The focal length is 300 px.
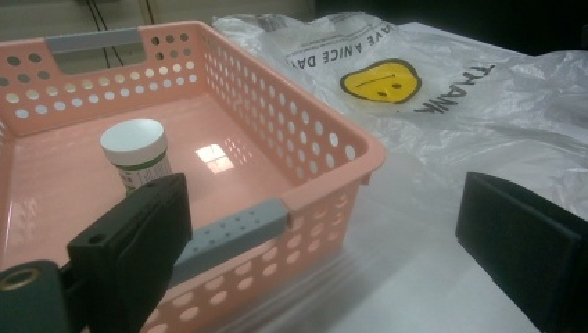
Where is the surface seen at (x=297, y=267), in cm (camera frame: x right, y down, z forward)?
(0.2, 6.1, 18.5)

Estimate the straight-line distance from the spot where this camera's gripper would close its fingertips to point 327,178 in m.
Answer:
0.024

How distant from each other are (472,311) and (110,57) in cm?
153.1

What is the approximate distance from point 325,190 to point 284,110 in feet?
0.349

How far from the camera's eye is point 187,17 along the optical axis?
142.5 cm

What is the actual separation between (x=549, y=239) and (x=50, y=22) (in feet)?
5.018

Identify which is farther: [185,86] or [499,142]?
[185,86]

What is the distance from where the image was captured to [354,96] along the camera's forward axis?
36.7cm

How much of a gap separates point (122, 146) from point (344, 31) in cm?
34.8

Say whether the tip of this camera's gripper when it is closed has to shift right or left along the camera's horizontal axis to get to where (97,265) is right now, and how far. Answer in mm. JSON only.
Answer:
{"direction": "left", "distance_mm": 46}

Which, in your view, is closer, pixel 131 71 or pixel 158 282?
pixel 158 282

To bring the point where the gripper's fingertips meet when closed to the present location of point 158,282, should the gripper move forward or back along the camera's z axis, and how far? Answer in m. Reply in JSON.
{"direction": "back", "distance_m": 0.042}

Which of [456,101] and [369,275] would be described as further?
[456,101]

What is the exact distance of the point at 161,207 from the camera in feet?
0.238

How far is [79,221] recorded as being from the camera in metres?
0.219

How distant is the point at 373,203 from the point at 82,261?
0.211 meters

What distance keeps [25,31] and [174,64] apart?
119.1 cm

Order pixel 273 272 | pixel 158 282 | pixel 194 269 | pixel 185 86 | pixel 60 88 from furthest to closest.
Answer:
1. pixel 185 86
2. pixel 60 88
3. pixel 273 272
4. pixel 194 269
5. pixel 158 282

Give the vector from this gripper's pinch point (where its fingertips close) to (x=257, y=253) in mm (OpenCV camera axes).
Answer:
(-28, 35, 34)

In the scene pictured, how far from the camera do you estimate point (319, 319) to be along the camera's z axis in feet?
0.564

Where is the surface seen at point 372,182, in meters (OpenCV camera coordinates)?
(0.067, 0.013, 0.258)

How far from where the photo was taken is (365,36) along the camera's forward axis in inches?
17.26

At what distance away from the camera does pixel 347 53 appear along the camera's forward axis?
434 mm

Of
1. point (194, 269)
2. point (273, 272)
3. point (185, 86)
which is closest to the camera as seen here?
point (194, 269)

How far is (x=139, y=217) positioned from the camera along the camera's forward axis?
6.6 cm

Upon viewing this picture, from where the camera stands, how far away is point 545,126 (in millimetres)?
334

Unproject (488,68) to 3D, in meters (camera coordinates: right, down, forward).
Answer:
(0.291, -0.147, 0.448)
